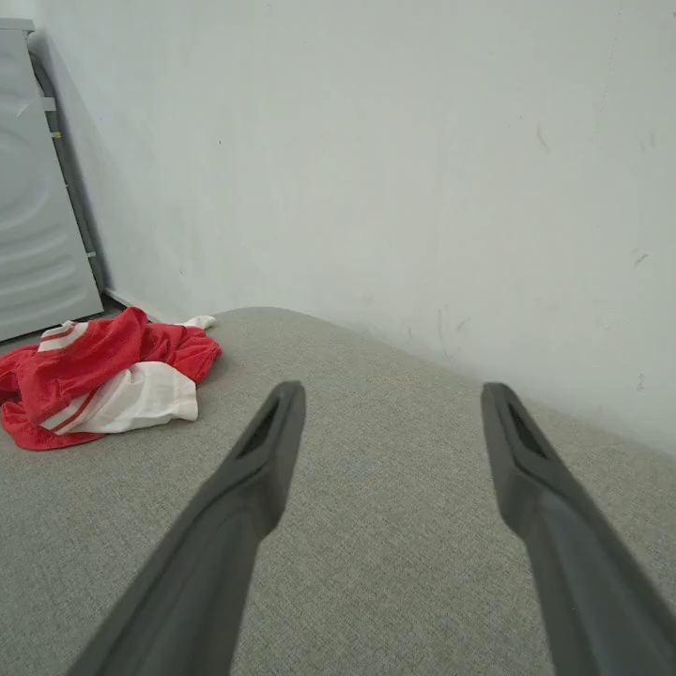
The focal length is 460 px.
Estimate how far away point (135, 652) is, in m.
0.054
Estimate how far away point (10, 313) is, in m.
1.433
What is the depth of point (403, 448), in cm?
35.5
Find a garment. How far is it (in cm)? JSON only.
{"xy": [107, 378], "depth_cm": 38.6}
